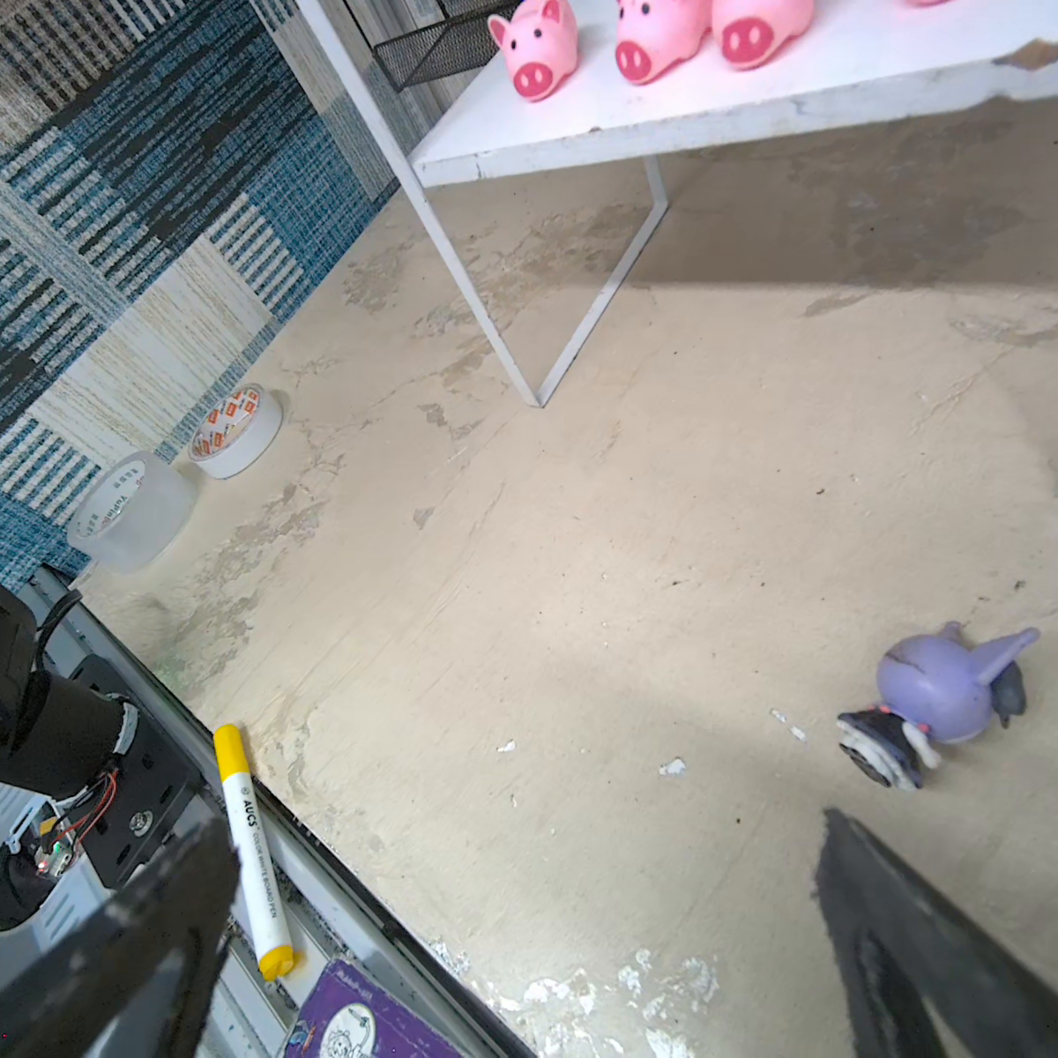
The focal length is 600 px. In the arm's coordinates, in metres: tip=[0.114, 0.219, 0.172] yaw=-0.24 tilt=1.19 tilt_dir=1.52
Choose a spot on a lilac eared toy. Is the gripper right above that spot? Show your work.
Lilac eared toy: at (946, 685)
Spot straight below the gripper: (719, 957)
Error right in the image ≈ 0.093 m
Error up in the image ≈ 0.062 m
Image right, in the arm's axes = (cos(yaw), sin(yaw)) = (cos(-0.24), sin(-0.24)) = (0.971, -0.238)
Image up, in the arm's axes = (-sin(yaw), cos(yaw)) = (0.238, 0.971)
Move = error right × image right + error up × image up = 0.093 × (0.971, -0.238) + 0.062 × (0.238, 0.971) = (0.105, 0.038) m
New position = tip + move = (0.114, 0.219) + (0.105, 0.038) = (0.219, 0.257) m
Distance to move = √(0.105² + 0.038²) = 0.112 m
Lined up (within 0.02 m)? 0.112 ≥ 0.02, so no
